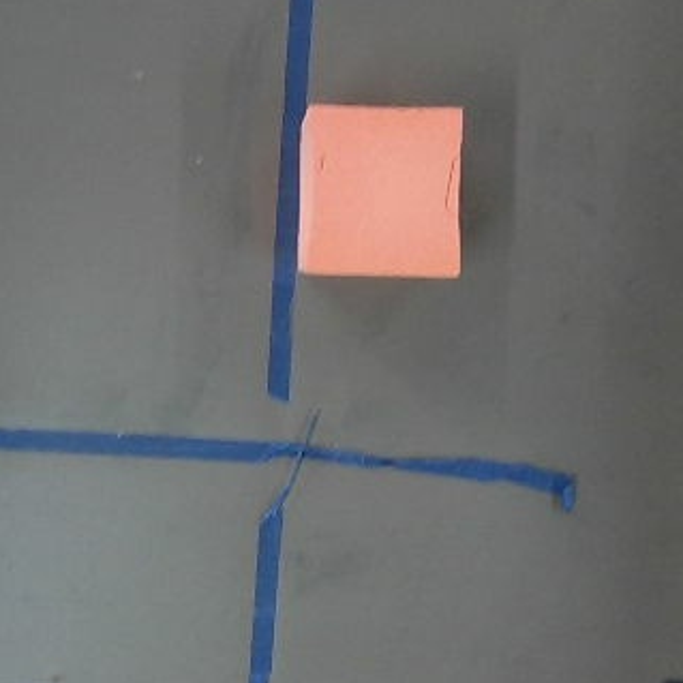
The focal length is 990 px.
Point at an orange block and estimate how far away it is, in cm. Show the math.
Position in the image: (380, 165)
Endpoints: (378, 274), (382, 107)
Size in pixels = √((382 − 378)² + (274 − 107)²) = 167 px
Physical size ≈ 6.2 cm
Depth = focal length × physical size ÷ size in pixels = 990 × 6.2 ÷ 167 = 36.8 cm
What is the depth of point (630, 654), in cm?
45.4
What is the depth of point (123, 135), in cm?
43.1
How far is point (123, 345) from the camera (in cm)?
44.0
